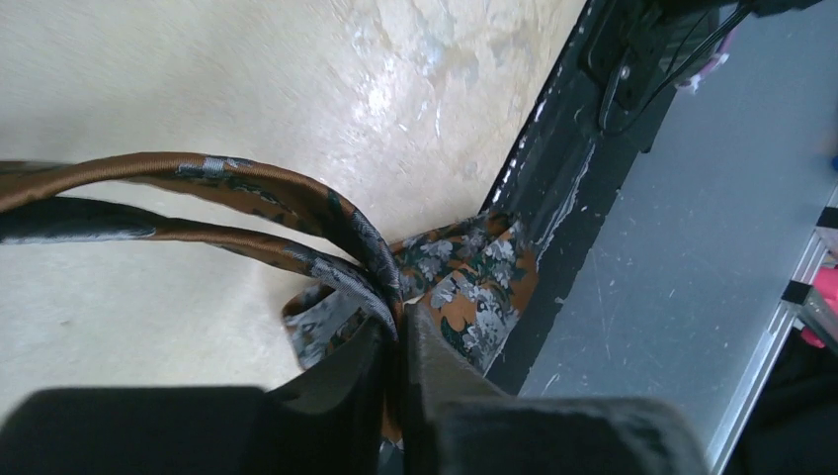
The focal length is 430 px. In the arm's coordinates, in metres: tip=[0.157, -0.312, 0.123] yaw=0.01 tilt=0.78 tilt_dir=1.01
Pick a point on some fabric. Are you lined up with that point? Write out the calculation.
Fabric: pixel (460, 267)
Going straight down, the gripper lands at: (318, 249)
Error right in the picture ≈ 0.079 m
Error up in the picture ≈ -0.013 m
Picture right, in the arm's axes = (cos(yaw), sin(yaw)) = (cos(0.01), sin(0.01)) = (1.000, 0.010)
Picture up, in the arm's axes = (-sin(yaw), cos(yaw)) = (-0.010, 1.000)
Move = error right * picture right + error up * picture up = 0.079 * (1.000, 0.010) + (-0.013) * (-0.010, 1.000) = (0.079, -0.012) m
Goal = tip + move = (0.157, -0.312) + (0.079, -0.012) = (0.236, -0.324) m
Length of the move = sqrt(0.079^2 + (-0.012)^2) = 0.080 m
Lined up (within 0.02 m)? 0.080 >= 0.02, so no
